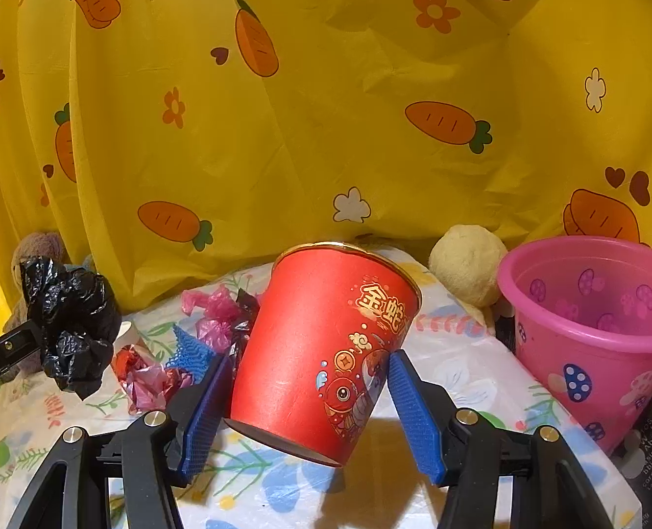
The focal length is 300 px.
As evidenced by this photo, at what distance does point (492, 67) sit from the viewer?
414mm

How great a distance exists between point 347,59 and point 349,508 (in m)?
0.621

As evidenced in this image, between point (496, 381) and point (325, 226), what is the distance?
14.03 inches

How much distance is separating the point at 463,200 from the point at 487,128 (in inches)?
6.14

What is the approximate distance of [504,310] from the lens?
48.9 cm

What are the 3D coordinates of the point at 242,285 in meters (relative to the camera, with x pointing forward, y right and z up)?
(0.527, -0.149, -0.036)

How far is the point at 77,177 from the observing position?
0.396m

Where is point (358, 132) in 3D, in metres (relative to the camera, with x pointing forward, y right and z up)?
(0.480, 0.057, 0.225)

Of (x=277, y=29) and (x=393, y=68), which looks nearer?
(x=277, y=29)

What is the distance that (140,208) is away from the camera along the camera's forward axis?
519mm

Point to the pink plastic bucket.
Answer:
(605, 327)

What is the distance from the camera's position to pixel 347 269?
0.124m

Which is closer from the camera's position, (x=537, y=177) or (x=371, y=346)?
(x=371, y=346)

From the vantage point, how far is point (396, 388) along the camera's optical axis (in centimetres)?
10.3

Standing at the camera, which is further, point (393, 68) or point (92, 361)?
point (393, 68)

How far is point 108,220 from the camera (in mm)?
442

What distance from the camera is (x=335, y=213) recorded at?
481 millimetres

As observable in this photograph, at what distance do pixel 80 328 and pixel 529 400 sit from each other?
0.331 m
